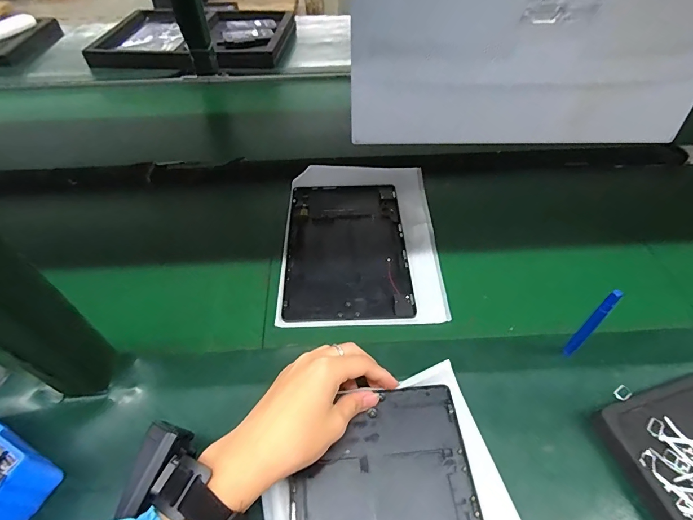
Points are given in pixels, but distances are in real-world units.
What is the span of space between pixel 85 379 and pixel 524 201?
68.7cm

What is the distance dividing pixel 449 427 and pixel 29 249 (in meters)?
0.58

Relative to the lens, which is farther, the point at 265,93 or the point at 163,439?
the point at 265,93

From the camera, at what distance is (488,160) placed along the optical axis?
652 millimetres

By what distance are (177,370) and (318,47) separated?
821 mm

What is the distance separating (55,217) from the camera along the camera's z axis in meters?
0.57

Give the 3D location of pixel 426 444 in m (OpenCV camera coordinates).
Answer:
(0.072, 0.167, 0.353)

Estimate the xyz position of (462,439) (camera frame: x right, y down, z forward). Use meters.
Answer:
(0.105, 0.163, 0.354)

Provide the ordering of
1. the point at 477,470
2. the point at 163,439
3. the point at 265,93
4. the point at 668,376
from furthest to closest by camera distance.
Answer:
the point at 265,93
the point at 668,376
the point at 477,470
the point at 163,439

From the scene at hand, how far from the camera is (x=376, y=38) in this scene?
440mm

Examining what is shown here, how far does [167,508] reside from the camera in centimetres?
25.7

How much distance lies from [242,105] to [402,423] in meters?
0.69

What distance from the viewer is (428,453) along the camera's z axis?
0.35m

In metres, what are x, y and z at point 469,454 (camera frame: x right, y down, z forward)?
(0.109, 0.172, 0.345)

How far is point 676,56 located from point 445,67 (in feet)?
0.85

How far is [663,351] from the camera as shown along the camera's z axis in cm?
40.4

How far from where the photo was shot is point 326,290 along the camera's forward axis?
47.5 centimetres

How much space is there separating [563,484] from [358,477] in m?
0.18

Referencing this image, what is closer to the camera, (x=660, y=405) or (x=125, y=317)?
(x=660, y=405)

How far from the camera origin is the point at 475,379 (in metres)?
0.40

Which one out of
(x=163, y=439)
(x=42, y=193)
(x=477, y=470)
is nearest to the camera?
(x=163, y=439)

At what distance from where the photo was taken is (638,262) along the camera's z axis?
47.5cm

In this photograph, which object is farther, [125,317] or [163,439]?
[125,317]
